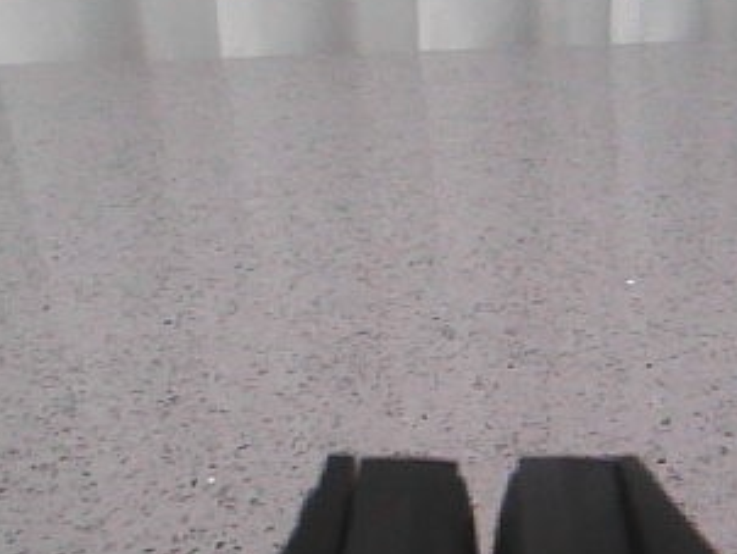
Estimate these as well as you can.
**From this vantage point, how far off is the surface at (599, 28)? No need to be exact.**
approx. 0.78 m

**Looking at this photo, what's the depth of the surface at (704, 37)? No need to be exact.**
approx. 0.77 m

**How far back from the lens is the surface at (601, 255)? No need to be exact.**
approx. 0.43 m

**How far is the surface at (601, 255) to the surface at (704, 37)? No need to be exact.**
approx. 0.40 m

**Give me the depth of the surface at (103, 81). No need to be exact.**
approx. 0.77 m

**Is the surface at (284, 269) at a shallower depth than the surface at (15, 40)? Reply YES or NO.**
YES

**camera to the surface at (540, 1) distance pls
No need to be exact.**
approx. 0.80 m

